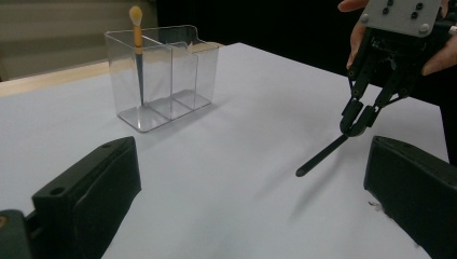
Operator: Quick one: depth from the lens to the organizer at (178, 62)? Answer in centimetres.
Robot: 26.6 centimetres
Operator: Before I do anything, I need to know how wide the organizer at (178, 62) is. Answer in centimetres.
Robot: 13.3 centimetres
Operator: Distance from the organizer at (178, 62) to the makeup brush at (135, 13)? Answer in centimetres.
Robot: 8.1 centimetres
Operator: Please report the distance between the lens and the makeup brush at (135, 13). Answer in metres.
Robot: 0.189 metres
